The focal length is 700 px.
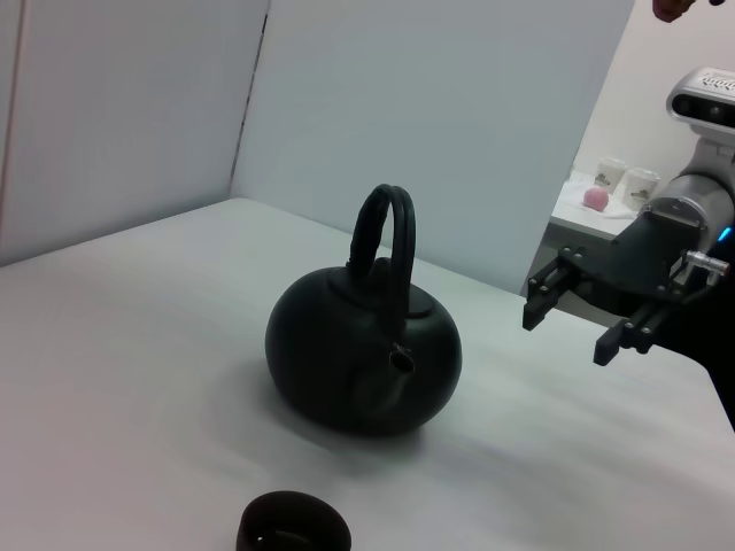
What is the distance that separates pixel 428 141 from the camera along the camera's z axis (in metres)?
0.810

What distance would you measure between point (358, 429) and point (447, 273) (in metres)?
0.424

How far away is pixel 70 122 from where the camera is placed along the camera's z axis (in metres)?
0.554

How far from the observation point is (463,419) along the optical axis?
1.657 ft

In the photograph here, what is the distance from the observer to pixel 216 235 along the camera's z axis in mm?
729

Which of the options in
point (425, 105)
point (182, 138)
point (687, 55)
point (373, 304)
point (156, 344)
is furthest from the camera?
point (687, 55)

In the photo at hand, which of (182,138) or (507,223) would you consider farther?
(507,223)

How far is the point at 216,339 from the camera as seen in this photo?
515mm

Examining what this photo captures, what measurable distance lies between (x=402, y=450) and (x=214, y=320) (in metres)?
0.187

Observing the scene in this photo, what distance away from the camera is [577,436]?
527mm

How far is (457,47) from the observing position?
77.4 cm

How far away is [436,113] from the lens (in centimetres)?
79.9

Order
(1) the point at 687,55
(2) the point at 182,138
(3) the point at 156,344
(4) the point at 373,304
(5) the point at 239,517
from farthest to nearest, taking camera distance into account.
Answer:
(1) the point at 687,55
(2) the point at 182,138
(3) the point at 156,344
(4) the point at 373,304
(5) the point at 239,517

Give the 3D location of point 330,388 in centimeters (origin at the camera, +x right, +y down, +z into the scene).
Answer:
(-1.7, 6.4, 40.4)

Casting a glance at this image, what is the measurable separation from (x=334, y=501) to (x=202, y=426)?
0.298 feet

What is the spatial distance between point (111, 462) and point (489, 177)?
0.563 metres

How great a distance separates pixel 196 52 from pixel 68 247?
23.3 centimetres

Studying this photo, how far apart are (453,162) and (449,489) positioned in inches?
18.63

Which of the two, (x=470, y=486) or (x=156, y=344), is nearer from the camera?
(x=470, y=486)

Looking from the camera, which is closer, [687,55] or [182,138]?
[182,138]

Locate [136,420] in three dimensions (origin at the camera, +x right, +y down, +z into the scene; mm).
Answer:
(-127, 81, 400)

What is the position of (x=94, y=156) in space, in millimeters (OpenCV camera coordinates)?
(-225, -104, 599)

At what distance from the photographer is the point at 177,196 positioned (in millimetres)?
761
